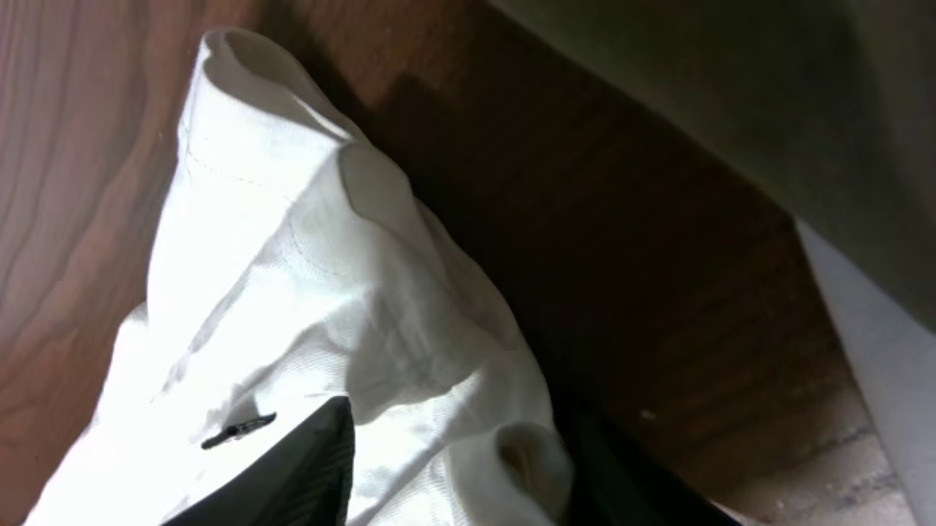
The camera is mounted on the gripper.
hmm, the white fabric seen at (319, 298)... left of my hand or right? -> left
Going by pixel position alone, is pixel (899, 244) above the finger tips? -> yes
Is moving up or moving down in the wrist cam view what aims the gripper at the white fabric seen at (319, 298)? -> up
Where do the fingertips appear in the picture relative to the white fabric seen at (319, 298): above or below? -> below
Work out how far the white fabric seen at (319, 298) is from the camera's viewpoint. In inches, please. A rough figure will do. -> 4
